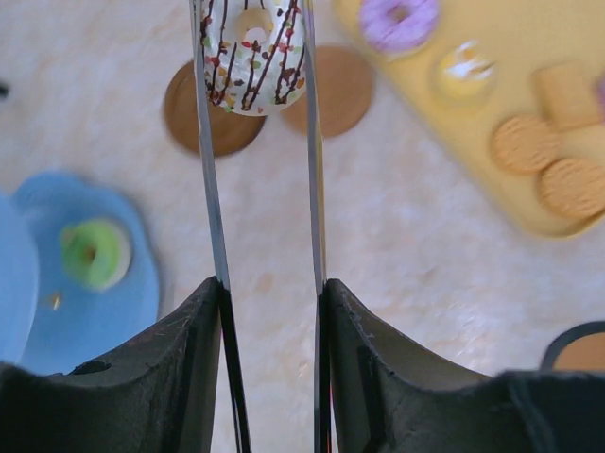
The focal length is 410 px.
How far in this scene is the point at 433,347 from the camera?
0.338 metres

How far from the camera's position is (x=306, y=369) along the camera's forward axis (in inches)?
14.03

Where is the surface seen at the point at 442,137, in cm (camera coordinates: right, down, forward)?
(12.0, -7.7, 35.5)

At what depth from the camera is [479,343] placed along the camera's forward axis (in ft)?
1.086

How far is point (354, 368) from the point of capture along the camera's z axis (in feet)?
0.280

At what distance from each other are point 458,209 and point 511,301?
84 mm

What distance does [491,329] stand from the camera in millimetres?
331

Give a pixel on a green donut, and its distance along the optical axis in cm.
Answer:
[95, 253], 38.7 cm

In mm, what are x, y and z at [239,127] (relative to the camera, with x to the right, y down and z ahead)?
(-61, -95, 392)

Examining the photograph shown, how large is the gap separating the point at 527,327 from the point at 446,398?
33.1 centimetres

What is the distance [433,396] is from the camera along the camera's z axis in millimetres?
44

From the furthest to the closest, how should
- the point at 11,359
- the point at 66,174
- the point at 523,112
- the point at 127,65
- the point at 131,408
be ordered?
the point at 127,65, the point at 66,174, the point at 523,112, the point at 11,359, the point at 131,408

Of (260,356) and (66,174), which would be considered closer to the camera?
(260,356)

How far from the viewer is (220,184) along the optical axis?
39.6 cm

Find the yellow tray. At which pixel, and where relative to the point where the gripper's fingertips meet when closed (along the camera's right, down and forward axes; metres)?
(463,142), offset (0.146, -0.093, 0.203)

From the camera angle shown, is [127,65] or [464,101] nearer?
[464,101]

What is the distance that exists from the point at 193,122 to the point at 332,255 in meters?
0.191

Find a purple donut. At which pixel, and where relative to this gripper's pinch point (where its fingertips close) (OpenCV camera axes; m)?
(397, 21), offset (0.089, -0.194, 0.196)

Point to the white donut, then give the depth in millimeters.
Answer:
[253,52], 148 millimeters

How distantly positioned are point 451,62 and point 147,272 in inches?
12.76

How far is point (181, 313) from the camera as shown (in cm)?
10.5
